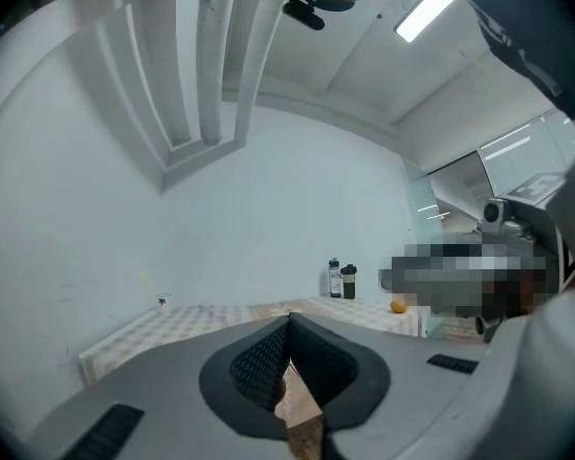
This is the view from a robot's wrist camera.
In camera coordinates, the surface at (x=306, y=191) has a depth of 1191 mm.
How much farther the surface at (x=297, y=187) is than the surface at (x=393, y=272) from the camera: 1067 mm.
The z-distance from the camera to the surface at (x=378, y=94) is 1942 mm.
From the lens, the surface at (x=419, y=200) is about 1823 mm away.
